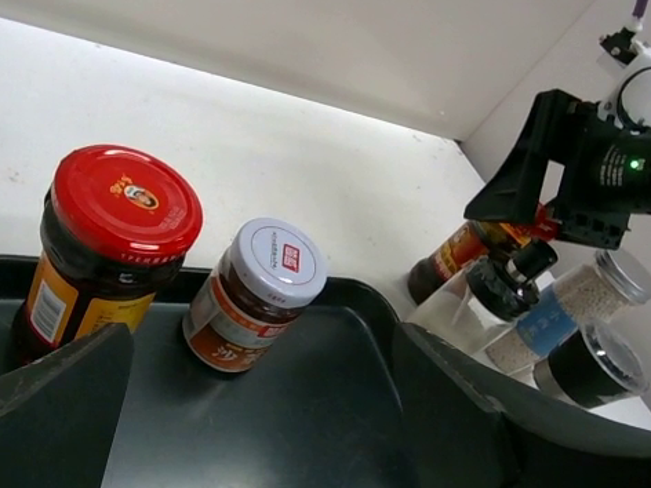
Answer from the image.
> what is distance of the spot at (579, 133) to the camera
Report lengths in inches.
16.4
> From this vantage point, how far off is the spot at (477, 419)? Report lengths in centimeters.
8.5
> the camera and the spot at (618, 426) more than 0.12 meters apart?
Nope
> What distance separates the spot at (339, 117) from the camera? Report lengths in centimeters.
72.7
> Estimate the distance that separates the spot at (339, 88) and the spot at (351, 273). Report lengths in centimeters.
34.1
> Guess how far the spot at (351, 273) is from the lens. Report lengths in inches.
20.2
